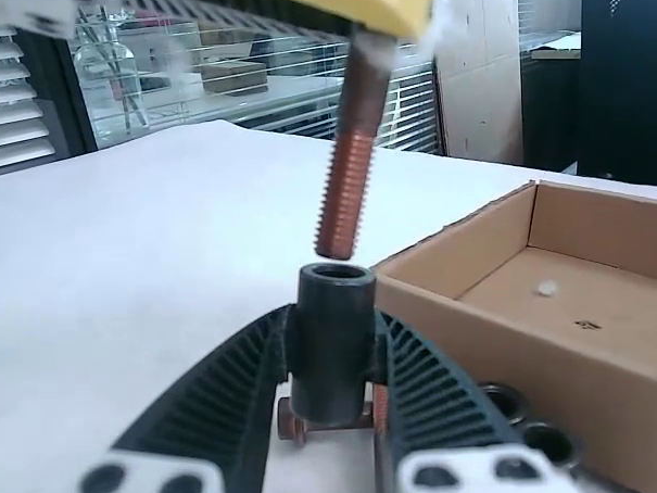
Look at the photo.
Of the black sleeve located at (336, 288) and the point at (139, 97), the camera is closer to the black sleeve located at (336, 288).
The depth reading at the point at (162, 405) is 9.0 cm.
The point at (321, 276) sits 12.7 cm from the camera.
